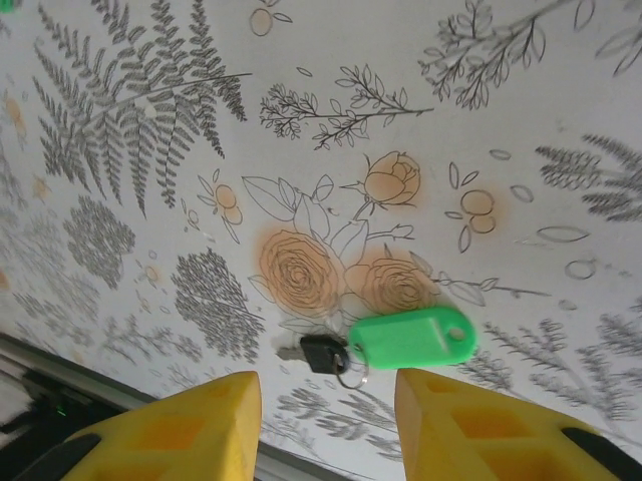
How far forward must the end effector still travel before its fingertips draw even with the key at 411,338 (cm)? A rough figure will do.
about 4 cm
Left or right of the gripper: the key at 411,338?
right
